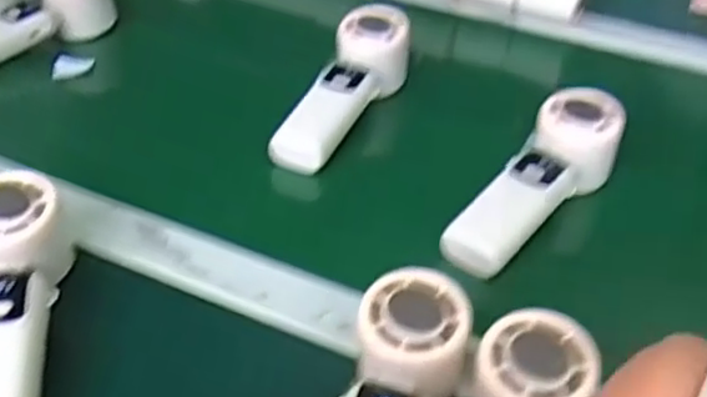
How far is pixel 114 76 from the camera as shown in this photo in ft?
2.379

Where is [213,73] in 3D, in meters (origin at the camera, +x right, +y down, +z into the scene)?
(-0.142, -0.127, 0.794)

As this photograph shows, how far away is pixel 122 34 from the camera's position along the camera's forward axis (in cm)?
73.9

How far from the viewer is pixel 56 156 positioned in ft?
2.232

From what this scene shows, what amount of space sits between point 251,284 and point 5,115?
32.9cm

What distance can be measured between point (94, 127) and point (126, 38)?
96 mm

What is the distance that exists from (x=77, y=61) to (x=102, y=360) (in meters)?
0.341

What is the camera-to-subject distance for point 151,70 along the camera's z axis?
74.7 centimetres

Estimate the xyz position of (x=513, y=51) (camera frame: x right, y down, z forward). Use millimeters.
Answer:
(157, -145, 768)

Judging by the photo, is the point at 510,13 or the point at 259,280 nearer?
the point at 259,280

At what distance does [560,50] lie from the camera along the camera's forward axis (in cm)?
75.2

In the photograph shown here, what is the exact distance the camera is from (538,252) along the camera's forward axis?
50.8 cm

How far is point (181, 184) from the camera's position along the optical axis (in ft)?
2.488

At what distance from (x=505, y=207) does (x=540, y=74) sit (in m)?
0.304

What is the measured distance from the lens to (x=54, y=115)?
2.267ft

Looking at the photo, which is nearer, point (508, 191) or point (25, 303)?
point (25, 303)

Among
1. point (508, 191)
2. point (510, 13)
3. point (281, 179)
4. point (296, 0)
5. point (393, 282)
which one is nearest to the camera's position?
point (393, 282)

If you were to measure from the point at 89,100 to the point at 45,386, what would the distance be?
14.39 inches

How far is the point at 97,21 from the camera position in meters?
0.703

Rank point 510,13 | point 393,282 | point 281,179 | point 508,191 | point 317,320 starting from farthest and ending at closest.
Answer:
point 510,13
point 281,179
point 508,191
point 317,320
point 393,282

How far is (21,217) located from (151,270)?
0.259 ft

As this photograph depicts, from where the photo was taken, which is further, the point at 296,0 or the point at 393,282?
the point at 296,0

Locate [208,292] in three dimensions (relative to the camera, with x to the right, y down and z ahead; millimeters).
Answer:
(-85, 55, 463)
